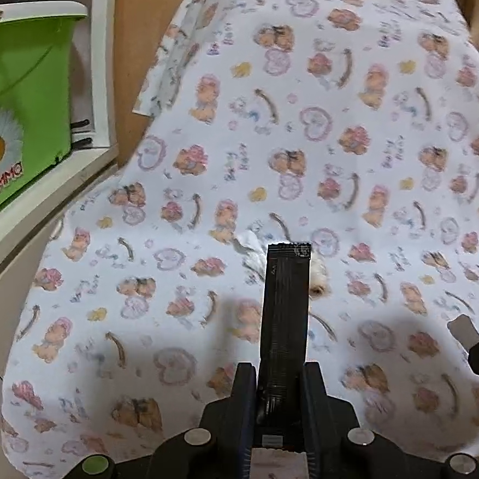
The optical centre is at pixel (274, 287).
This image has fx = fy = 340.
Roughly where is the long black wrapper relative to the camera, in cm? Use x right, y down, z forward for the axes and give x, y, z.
(0.5, 1.2, 14.3)
